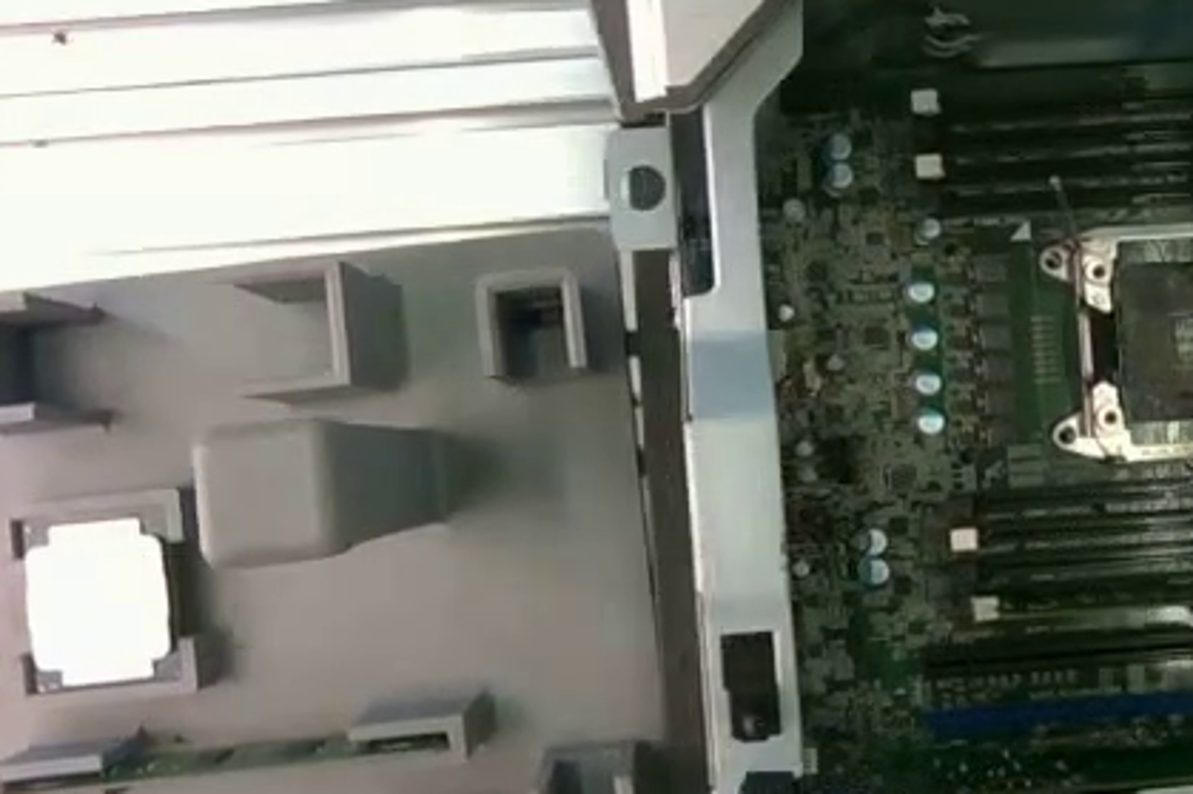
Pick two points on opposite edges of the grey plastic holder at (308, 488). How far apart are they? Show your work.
True size ≈ 2.8 cm
Edge pixels: (314, 420), (326, 559)
Apparent size = √((326 − 314)² + (559 − 420)²) = 140 px
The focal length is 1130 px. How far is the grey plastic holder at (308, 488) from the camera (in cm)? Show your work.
Distance = focal length × true size ÷ apparent size = 1130 × 2.8 ÷ 140 = 22.6 cm
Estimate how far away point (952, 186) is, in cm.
36.2
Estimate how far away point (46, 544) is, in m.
0.352
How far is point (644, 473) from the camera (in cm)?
37.3
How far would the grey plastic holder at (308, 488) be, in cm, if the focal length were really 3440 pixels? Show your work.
Distance = focal length × true size ÷ apparent size = 3440 × 2.8 ÷ 140 = 68.8 cm
